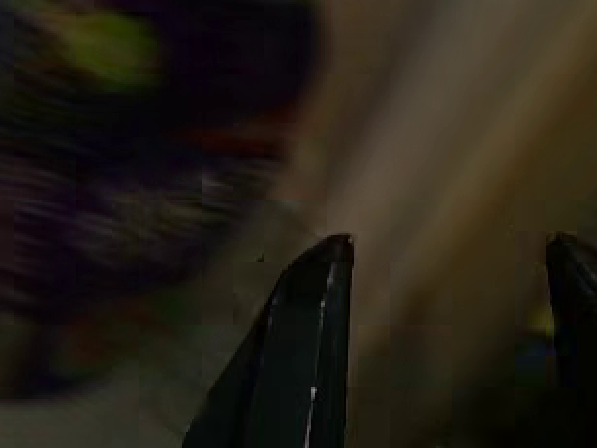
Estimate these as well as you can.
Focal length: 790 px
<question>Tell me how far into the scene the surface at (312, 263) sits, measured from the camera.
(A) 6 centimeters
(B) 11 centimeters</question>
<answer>(B)</answer>
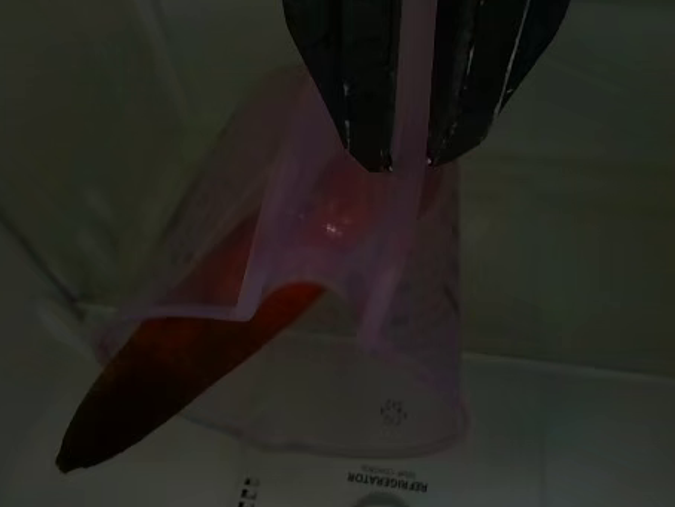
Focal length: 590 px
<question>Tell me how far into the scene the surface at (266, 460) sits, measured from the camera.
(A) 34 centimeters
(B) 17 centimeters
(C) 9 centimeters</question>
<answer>(A)</answer>
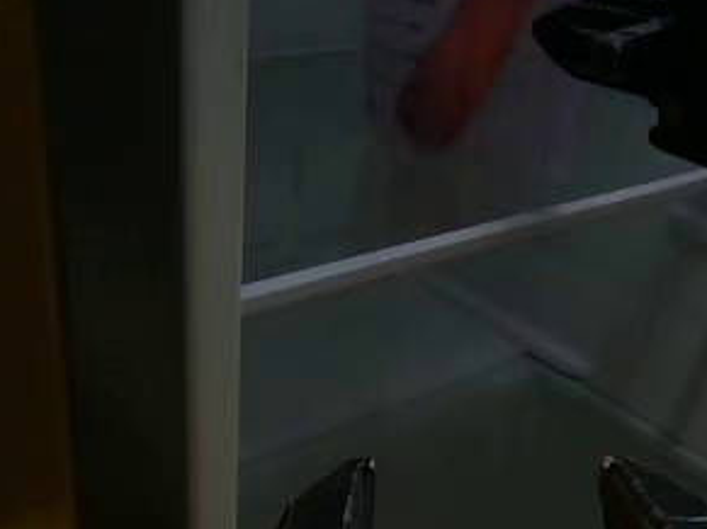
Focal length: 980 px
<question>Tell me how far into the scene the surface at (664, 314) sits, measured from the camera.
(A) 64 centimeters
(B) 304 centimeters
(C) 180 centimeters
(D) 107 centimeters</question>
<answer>(A)</answer>
